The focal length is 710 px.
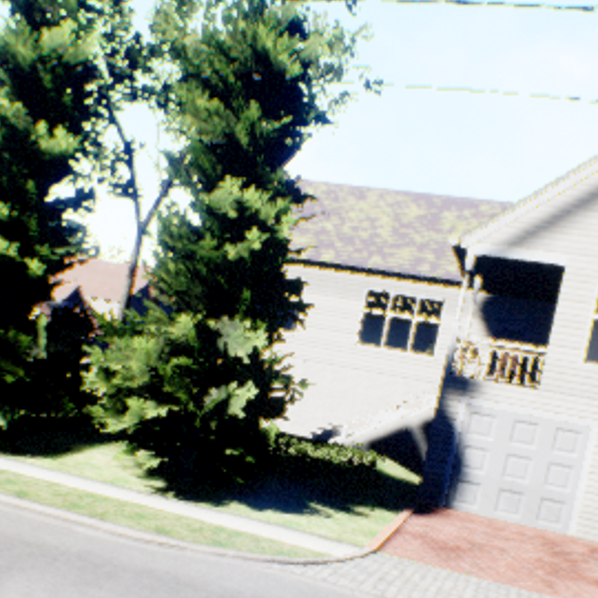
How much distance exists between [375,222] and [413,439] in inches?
350

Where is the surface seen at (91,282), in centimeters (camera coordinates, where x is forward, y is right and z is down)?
(7211, -2022, -93)

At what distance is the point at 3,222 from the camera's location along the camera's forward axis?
17122 mm

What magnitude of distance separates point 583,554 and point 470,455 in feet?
13.0

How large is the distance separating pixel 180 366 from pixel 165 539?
16.3 feet

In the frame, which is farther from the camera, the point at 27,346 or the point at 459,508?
the point at 459,508

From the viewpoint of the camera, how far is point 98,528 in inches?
414

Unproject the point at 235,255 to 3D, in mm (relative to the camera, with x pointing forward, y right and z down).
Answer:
(14975, -1264, -728)

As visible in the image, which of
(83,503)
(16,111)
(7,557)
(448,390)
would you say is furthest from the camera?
(448,390)

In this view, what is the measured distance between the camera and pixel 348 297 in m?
25.3

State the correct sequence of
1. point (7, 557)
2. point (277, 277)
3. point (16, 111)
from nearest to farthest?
point (7, 557) → point (277, 277) → point (16, 111)

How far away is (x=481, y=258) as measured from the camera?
19.5 m

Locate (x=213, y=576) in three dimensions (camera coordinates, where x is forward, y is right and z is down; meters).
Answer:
(8.85, -1.13, 3.68)

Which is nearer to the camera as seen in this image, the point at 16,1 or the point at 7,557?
the point at 7,557

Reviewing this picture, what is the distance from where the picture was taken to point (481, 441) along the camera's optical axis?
18.2 m

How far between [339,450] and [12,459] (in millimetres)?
9588

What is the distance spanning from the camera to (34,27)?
18.8 meters

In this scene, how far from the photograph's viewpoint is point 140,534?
10305 mm

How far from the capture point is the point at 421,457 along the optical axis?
23.3 meters

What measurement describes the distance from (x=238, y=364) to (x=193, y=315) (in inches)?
56.9

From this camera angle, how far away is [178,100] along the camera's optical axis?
3620 centimetres

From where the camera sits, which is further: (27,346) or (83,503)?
(27,346)

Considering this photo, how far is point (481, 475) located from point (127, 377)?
9.37m
